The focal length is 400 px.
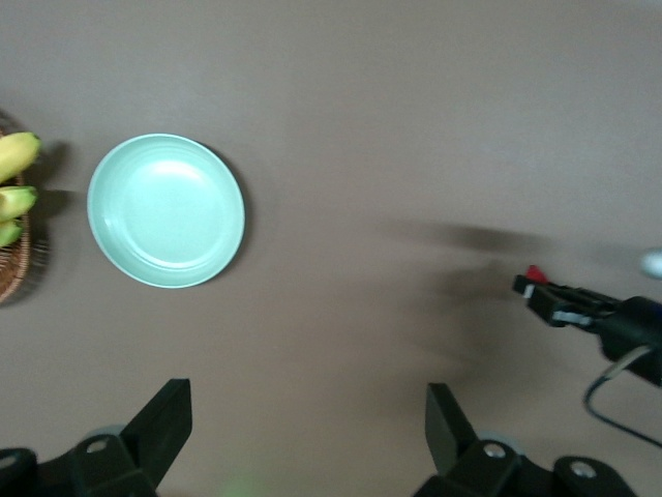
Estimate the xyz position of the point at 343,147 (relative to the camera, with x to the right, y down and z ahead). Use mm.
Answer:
(13, -137, 523)

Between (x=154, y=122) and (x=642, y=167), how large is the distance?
0.651 meters

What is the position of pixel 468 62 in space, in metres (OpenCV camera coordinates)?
(0.169, -0.240, 0.503)

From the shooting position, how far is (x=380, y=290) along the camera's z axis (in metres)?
0.566

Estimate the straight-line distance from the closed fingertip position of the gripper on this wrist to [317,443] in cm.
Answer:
51.1

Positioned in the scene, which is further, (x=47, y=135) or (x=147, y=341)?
(x=147, y=341)

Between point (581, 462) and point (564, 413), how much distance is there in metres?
0.631

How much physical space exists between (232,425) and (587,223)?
594 millimetres

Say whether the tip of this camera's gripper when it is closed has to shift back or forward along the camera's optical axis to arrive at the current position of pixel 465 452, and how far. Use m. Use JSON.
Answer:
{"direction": "back", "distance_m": 0.057}

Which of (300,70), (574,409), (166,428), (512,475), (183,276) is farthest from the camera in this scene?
(574,409)

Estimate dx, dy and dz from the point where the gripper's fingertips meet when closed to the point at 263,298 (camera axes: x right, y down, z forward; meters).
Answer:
(-0.090, 0.002, 0.401)

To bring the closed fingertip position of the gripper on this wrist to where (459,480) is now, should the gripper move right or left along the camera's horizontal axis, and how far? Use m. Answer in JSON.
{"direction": "right", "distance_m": 0.038}

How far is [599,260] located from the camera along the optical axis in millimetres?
566

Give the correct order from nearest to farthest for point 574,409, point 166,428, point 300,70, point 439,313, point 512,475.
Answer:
point 512,475, point 166,428, point 300,70, point 439,313, point 574,409

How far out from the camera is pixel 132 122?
0.511 metres

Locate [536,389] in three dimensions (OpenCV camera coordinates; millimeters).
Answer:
(308, 209, 607)

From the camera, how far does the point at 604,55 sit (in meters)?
0.506

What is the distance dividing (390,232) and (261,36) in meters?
0.297

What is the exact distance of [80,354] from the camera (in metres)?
0.580

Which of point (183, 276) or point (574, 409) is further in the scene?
point (574, 409)

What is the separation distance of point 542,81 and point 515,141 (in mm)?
80

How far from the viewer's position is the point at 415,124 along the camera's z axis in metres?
0.518

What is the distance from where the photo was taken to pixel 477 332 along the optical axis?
1.916 feet

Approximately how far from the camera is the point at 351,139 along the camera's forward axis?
52.1 cm

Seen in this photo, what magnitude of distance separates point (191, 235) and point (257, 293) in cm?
11.8

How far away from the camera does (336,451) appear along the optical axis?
62.3 centimetres
